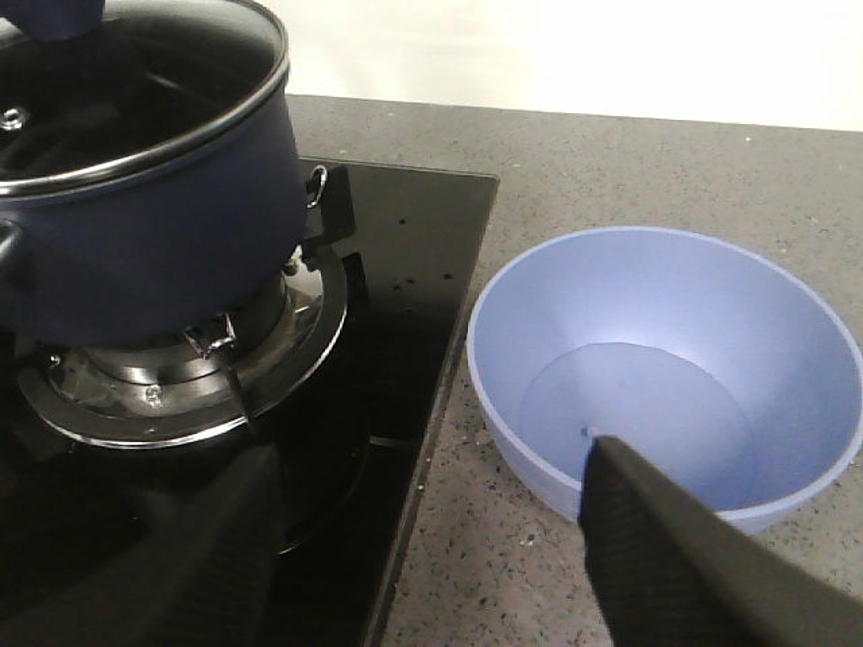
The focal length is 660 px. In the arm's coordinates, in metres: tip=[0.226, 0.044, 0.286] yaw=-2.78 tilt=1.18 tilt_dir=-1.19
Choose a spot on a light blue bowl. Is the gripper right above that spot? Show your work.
Light blue bowl: pixel (666, 340)
Where the gripper would land: below the picture
Gap right in the picture ≈ 0.108 m
Gap up in the picture ≈ 0.168 m
Picture right, in the arm's axes = (cos(yaw), sin(yaw)) = (cos(-2.78), sin(-2.78)) = (-0.935, -0.354)
Picture up, in the arm's axes = (-sin(yaw), cos(yaw)) = (0.354, -0.935)
Move = gap right × picture right + gap up × picture up = 0.108 × (-0.935, -0.354) + 0.168 × (0.354, -0.935) = (-0.042, -0.195) m
Target = tip + move = (0.226, 0.044) + (-0.042, -0.195) = (0.184, -0.151) m
Length of the move = √((-0.042)² + (-0.195)²) = 0.199 m
Lined up (within 0.02 m)? 0.199 ≥ 0.02, so no
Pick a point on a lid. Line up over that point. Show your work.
Lid: pixel (103, 104)
Where the gripper would land: below the picture
Gap right in the picture ≈ -0.124 m
Gap up in the picture ≈ 0.178 m
Picture right, in the arm's axes = (cos(yaw), sin(yaw)) = (cos(-2.78), sin(-2.78)) = (-0.935, -0.354)
Picture up, in the arm's axes = (-sin(yaw), cos(yaw)) = (0.354, -0.935)
Move = gap right × picture right + gap up × picture up = -0.124 × (-0.935, -0.354) + 0.178 × (0.354, -0.935) = (0.179, -0.123) m
Target = tip + move = (0.226, 0.044) + (0.179, -0.123) = (0.405, -0.079) m
Length of the move = √(0.179² + (-0.123)²) = 0.217 m
Lined up before moving (within 0.02 m)? 0.217 ≥ 0.02, so no
